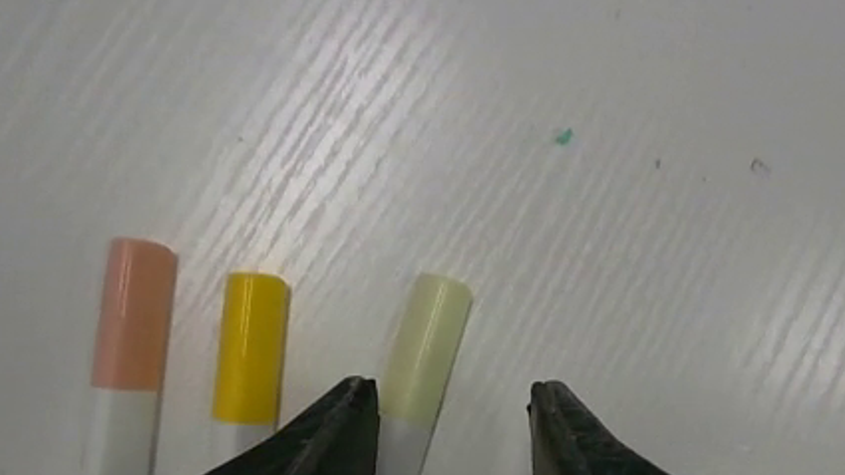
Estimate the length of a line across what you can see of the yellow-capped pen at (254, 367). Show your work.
Real size ≈ 1.2 cm
Endpoints: (219, 364), (280, 370)
Size in the image = √((280 − 219)² + (370 − 364)²) = 61 px
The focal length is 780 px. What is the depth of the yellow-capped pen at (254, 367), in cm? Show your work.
Distance from the camera = focal length × real size / size in the image = 780 × 1.2 / 61 = 15.3 cm
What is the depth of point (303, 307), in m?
0.162
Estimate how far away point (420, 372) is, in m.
0.160
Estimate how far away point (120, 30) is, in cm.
16.5
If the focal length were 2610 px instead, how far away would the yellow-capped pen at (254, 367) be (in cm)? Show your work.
Distance from the camera = focal length × real size / size in the image = 2610 × 1.2 / 61 = 51.3 cm
